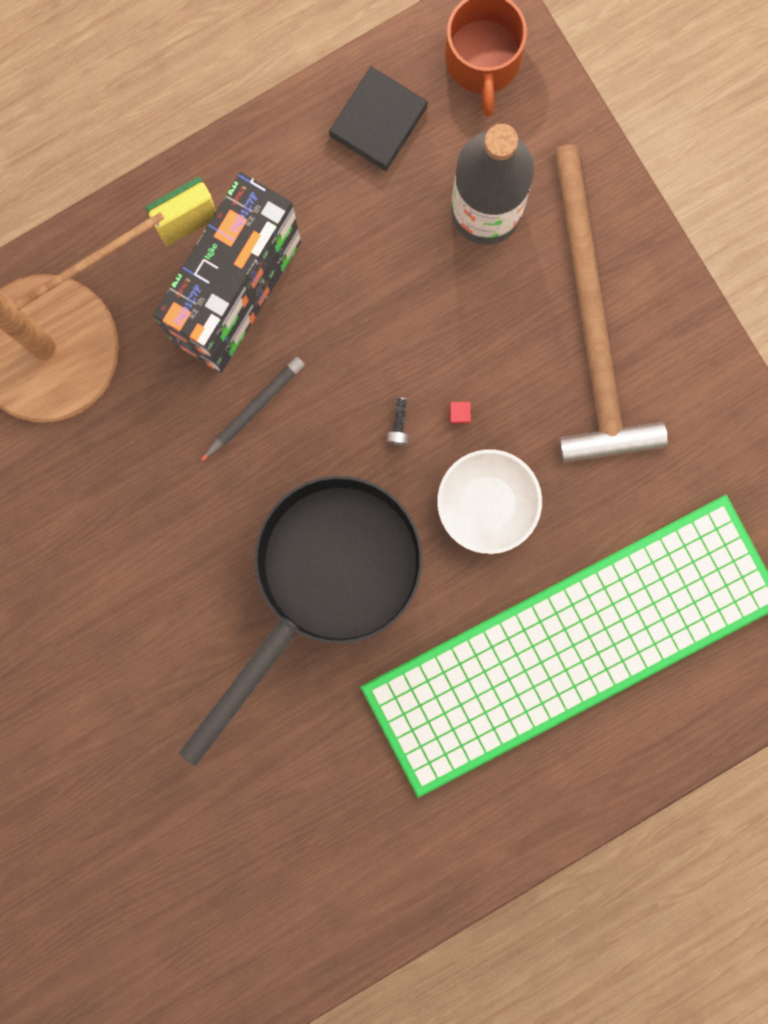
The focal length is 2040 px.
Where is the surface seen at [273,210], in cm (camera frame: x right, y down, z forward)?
(-10.7, -29.2, 198.1)

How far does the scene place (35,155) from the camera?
3124 mm

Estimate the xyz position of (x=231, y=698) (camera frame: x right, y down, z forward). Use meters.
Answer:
(-0.152, 0.186, 2.037)

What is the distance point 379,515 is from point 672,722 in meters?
0.377

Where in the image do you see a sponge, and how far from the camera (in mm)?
(183, 211), 1947 mm

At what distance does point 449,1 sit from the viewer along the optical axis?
7.209ft

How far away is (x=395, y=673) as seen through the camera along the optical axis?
84.09 inches

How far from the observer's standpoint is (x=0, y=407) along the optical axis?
215.8 centimetres

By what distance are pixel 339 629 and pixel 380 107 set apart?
1.816 feet

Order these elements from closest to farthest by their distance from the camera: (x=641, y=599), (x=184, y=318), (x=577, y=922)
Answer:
(x=184, y=318) < (x=641, y=599) < (x=577, y=922)

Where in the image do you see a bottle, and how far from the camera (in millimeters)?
[491, 185], 1963 millimeters

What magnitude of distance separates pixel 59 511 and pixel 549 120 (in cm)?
66.9

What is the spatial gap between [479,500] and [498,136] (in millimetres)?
433

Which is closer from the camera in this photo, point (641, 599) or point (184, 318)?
point (184, 318)

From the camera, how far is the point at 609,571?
7.018ft

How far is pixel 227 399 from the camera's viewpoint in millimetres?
2170

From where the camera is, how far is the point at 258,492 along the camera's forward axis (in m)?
2.163

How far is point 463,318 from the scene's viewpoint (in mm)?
2175

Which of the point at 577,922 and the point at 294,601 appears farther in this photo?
the point at 577,922
